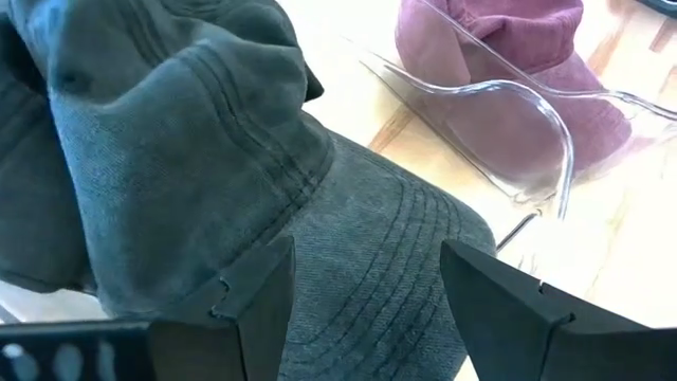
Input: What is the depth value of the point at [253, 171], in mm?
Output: 149
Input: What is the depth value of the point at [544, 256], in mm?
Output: 205
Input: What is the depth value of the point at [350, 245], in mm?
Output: 144
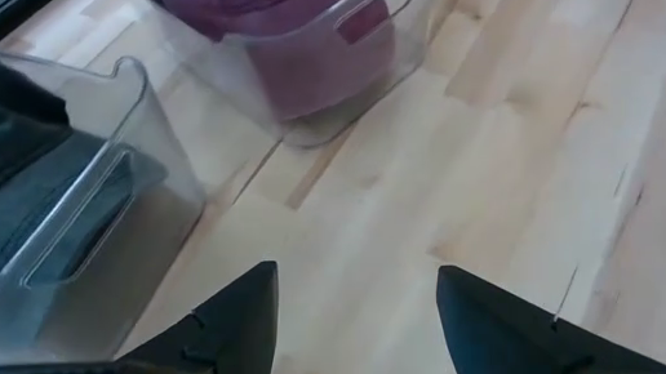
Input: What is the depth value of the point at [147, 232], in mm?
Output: 242
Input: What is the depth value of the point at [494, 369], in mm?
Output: 78
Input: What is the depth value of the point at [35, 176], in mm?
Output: 224
